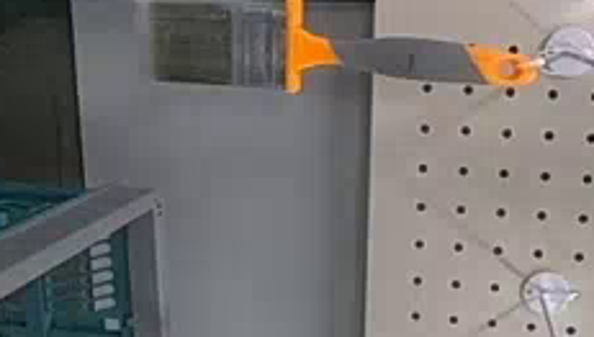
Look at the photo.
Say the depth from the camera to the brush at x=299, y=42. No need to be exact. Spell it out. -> thirty-two centimetres
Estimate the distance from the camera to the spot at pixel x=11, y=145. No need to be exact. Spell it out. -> forty-five centimetres
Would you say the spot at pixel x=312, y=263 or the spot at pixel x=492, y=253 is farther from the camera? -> the spot at pixel x=312, y=263
